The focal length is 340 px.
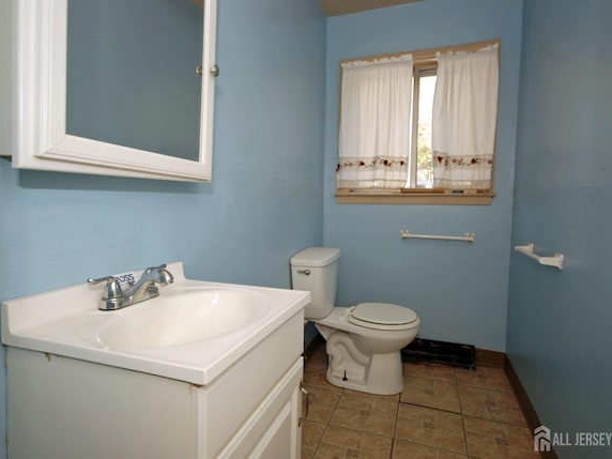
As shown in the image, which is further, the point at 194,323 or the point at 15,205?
the point at 194,323

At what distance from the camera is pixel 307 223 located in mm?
2281

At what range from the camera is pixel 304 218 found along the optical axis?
2.22 m

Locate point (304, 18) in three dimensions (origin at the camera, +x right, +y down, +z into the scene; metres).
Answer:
(-0.01, -1.30, 2.11)

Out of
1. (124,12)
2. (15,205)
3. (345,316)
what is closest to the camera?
(15,205)

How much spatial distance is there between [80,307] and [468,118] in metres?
2.30

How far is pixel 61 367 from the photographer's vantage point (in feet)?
2.09

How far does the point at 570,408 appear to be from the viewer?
49.0 inches

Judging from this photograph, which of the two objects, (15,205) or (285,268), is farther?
(285,268)

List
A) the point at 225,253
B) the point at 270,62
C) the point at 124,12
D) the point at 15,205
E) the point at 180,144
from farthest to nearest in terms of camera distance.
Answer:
the point at 270,62 → the point at 225,253 → the point at 180,144 → the point at 124,12 → the point at 15,205

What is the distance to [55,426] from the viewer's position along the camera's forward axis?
2.16 feet

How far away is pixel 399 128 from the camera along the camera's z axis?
7.73 feet

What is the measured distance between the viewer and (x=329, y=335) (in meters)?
2.10

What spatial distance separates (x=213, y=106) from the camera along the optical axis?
1.17 m

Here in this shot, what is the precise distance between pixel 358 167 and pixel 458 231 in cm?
81

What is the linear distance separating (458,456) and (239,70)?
1.89 metres

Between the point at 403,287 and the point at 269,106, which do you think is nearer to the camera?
the point at 269,106

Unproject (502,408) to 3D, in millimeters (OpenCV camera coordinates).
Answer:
(1049, 955, 1832)

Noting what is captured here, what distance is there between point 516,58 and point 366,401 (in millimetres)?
2265

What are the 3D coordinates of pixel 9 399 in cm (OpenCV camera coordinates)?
(-60, 35, 69)

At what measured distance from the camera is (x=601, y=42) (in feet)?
3.81

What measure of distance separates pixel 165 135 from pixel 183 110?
0.12m

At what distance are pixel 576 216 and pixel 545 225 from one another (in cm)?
33
